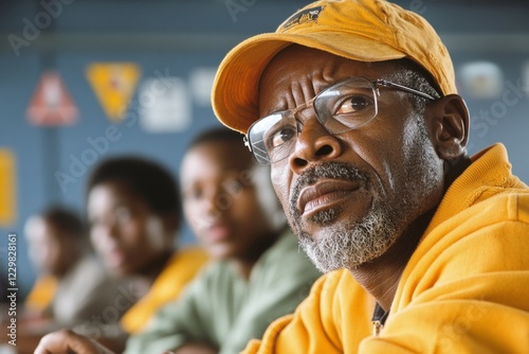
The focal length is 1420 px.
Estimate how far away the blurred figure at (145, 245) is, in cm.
181.5
